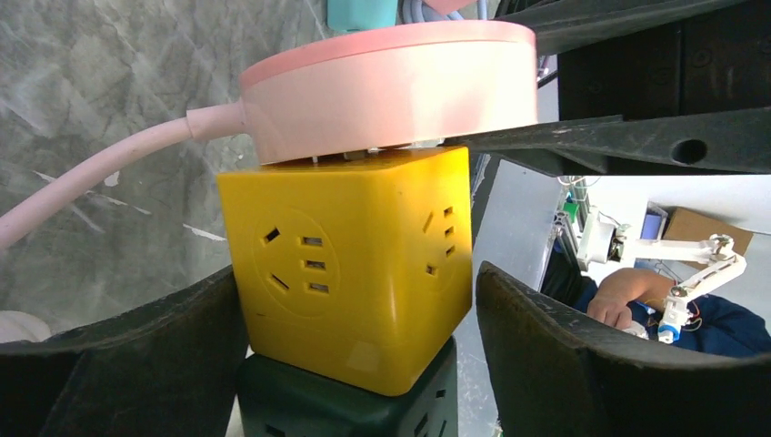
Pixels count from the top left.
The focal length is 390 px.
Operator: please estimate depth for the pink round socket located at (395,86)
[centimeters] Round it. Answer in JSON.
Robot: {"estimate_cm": 10}
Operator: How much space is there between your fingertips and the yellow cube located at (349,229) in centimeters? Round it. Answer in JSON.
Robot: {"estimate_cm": 6}
